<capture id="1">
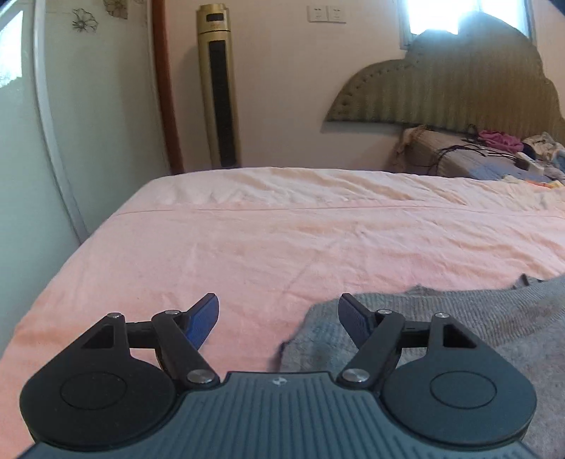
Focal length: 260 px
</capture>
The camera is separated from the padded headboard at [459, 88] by 94 centimeters.
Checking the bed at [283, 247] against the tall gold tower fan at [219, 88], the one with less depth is the bed.
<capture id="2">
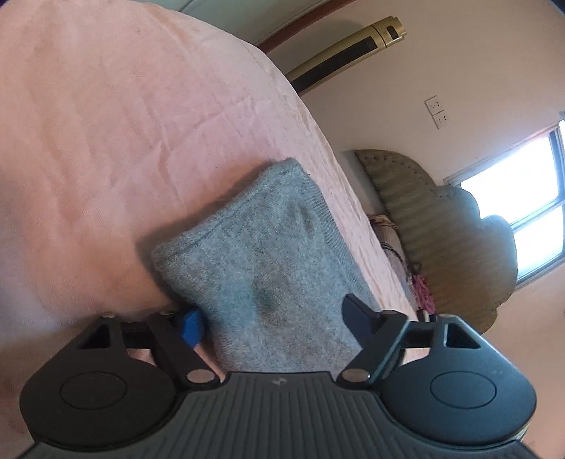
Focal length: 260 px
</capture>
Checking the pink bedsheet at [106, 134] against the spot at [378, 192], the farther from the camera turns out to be the spot at [378, 192].
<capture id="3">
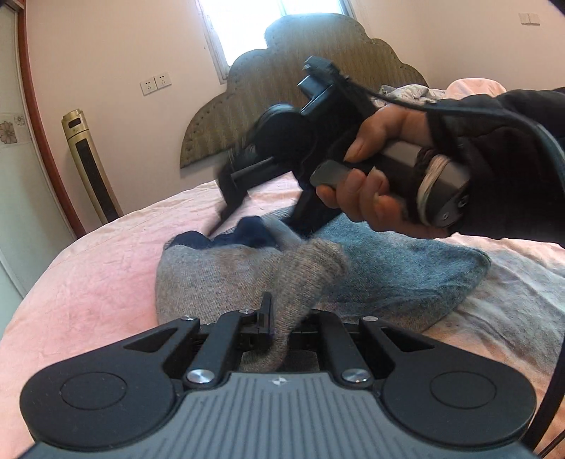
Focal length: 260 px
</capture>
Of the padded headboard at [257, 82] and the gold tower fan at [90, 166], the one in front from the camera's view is the gold tower fan.
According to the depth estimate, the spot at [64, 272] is 45 centimeters from the camera.
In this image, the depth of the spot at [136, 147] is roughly 126 centimeters.
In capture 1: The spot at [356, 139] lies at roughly 116 centimeters from the camera.
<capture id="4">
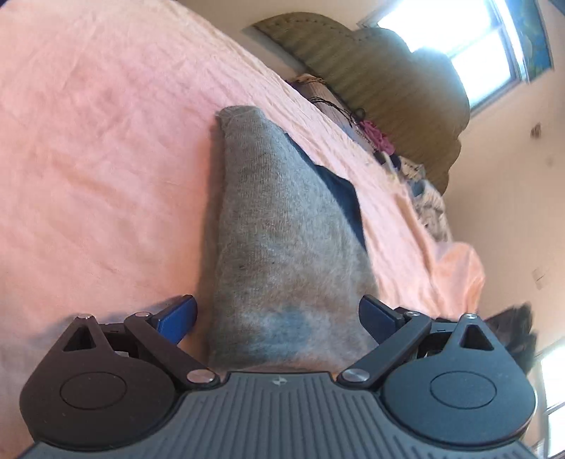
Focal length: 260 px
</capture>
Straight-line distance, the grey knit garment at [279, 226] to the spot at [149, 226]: 9 centimeters.
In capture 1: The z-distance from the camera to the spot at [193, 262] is 27 centimeters.
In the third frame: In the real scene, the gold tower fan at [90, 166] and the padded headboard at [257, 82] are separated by 103 centimeters, point to point.
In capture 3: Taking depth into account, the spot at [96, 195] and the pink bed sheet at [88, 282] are 94 centimeters apart.
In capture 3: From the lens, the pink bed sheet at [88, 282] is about 38 centimeters away.
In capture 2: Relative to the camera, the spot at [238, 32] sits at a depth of 89 centimeters.
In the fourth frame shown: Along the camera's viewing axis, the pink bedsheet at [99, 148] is 15 centimeters out.
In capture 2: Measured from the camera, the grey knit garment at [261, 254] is 19 centimeters away.
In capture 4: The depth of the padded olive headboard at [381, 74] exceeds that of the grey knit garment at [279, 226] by 107 centimeters.
